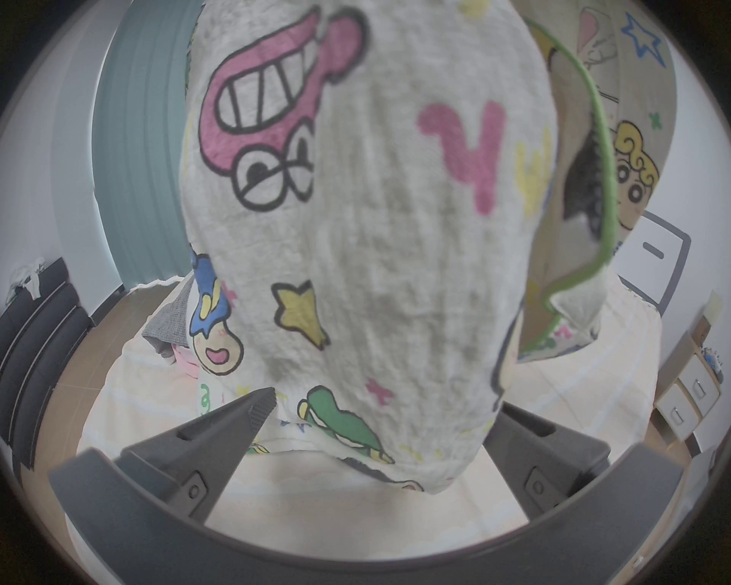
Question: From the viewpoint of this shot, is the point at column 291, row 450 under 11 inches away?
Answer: yes

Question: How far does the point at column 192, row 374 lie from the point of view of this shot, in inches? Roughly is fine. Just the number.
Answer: 8

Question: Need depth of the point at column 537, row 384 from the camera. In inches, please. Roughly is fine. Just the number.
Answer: 8

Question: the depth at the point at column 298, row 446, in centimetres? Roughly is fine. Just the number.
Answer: 14

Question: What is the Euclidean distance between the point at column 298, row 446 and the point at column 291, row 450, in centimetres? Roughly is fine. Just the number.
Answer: 1

